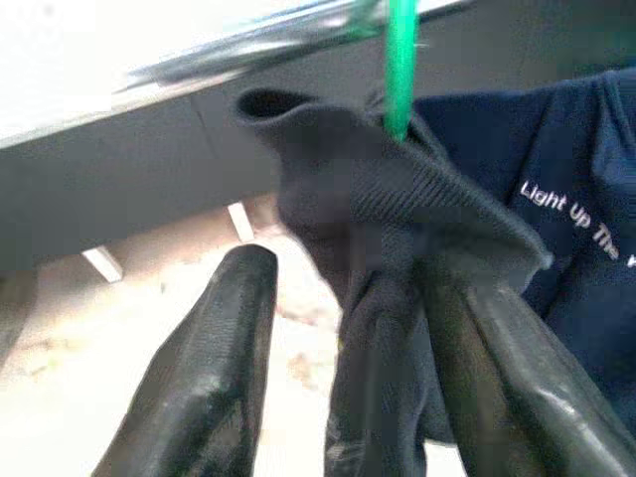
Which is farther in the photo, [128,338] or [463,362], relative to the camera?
[128,338]

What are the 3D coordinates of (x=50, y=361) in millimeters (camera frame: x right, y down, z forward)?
(-646, 293, 937)

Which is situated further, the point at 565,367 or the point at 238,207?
the point at 238,207

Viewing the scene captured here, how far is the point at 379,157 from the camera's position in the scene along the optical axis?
8.5 cm

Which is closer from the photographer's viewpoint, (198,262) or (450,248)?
(450,248)

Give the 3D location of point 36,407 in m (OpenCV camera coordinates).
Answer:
(-0.628, 0.373, 0.868)

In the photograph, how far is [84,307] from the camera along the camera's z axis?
102.6 centimetres

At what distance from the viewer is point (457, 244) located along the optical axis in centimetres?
9.1

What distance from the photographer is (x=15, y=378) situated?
3.013ft

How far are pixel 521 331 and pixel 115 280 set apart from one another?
3.866 feet

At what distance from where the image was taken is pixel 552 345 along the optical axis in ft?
0.20

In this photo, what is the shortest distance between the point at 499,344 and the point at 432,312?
24 mm

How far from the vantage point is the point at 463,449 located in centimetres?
6.9

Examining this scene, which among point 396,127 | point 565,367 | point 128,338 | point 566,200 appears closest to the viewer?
point 565,367

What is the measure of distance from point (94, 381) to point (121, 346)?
3.51 inches

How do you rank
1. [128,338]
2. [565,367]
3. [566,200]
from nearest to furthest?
[565,367]
[566,200]
[128,338]

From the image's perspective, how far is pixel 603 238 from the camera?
25.9cm

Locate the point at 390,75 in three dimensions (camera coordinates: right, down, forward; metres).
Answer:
(0.013, -0.031, 0.078)

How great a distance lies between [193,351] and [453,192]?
0.188 ft

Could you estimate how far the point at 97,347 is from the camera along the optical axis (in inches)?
37.25

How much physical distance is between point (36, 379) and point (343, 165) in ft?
3.64

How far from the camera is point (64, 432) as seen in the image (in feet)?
2.71

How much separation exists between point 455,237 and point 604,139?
0.18 metres
